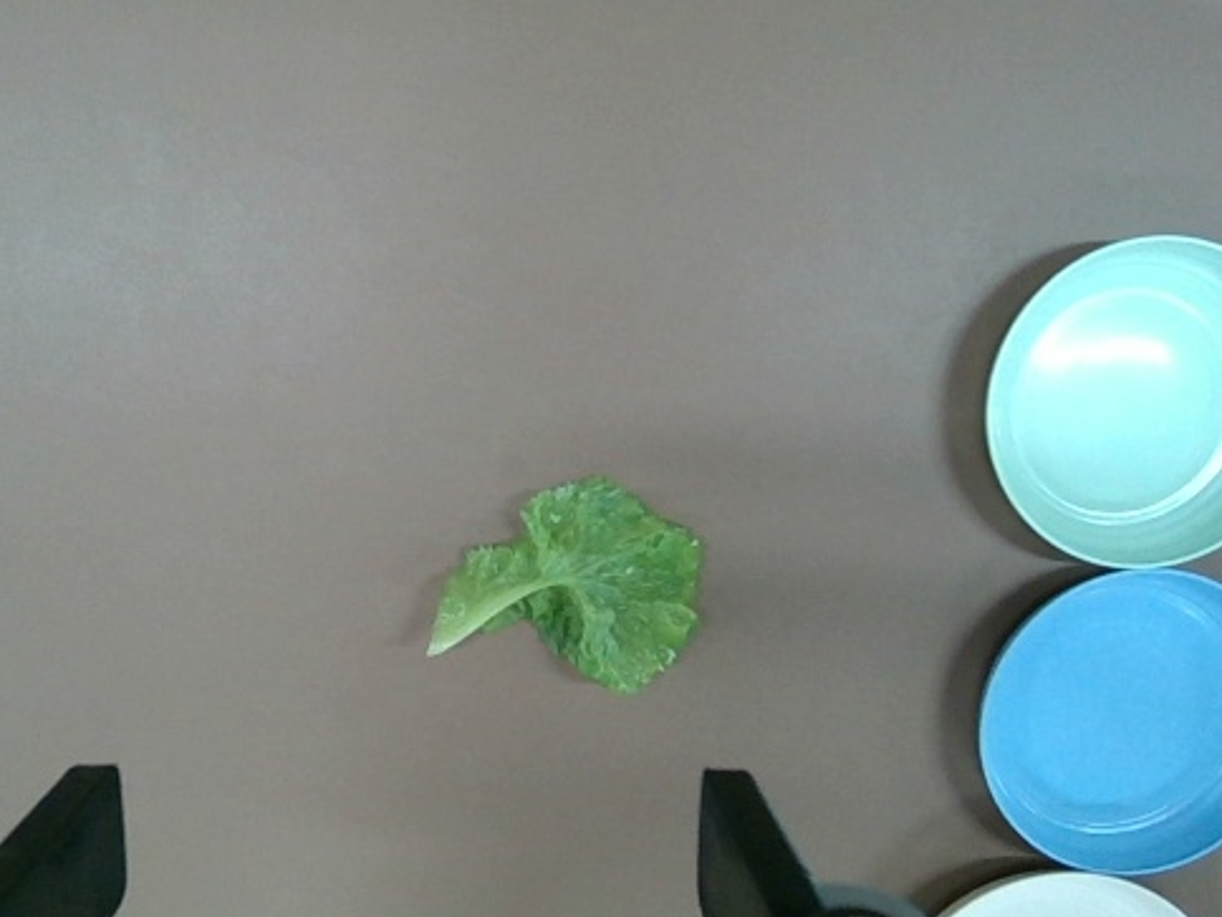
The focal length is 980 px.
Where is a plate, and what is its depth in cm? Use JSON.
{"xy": [1129, 392], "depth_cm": 59.1}
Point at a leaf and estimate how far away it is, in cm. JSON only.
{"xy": [602, 572], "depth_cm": 58.6}
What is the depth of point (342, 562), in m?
0.604
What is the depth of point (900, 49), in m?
0.574
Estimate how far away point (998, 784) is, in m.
0.608
